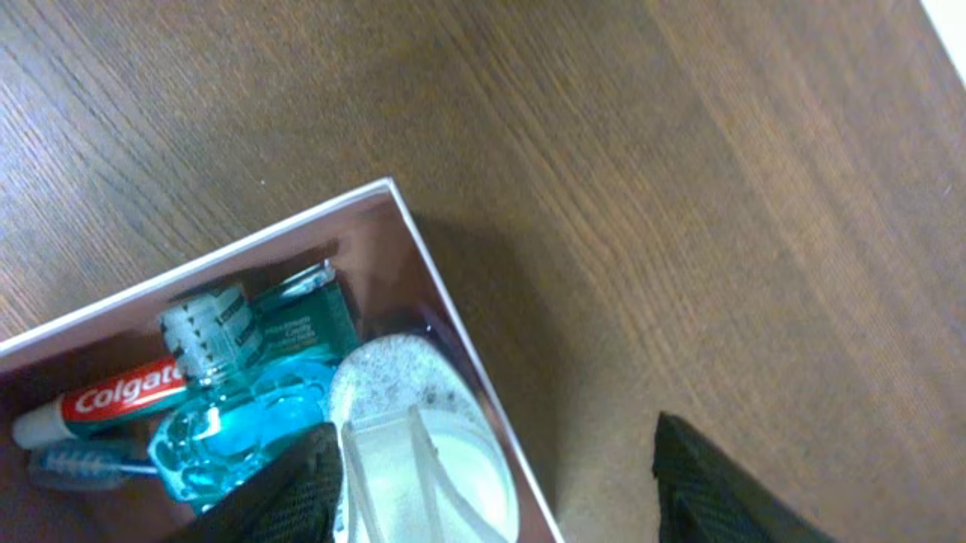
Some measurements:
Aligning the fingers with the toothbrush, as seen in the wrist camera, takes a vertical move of 88 millimeters down.
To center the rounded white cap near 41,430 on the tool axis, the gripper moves 183 millimeters left and 74 millimeters down.
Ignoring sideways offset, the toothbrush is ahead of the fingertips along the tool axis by 78 millimeters.
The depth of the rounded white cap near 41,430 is 203 millimeters.
